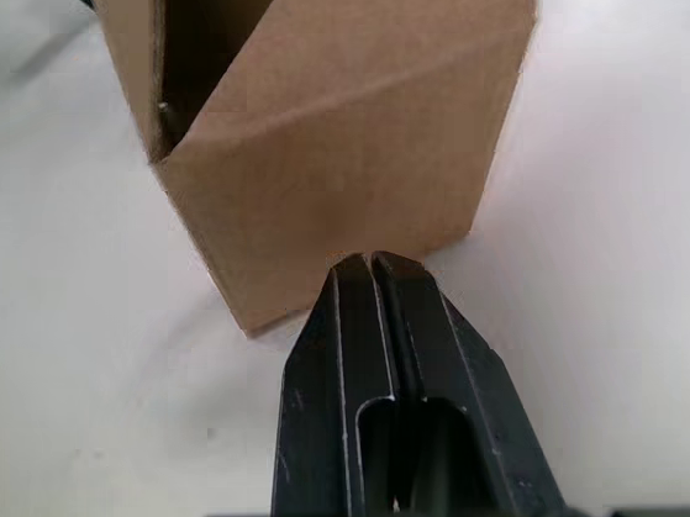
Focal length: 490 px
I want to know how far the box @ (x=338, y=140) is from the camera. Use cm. Roughly 7.5 cm.
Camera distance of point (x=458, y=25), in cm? It's about 7.0 cm away.
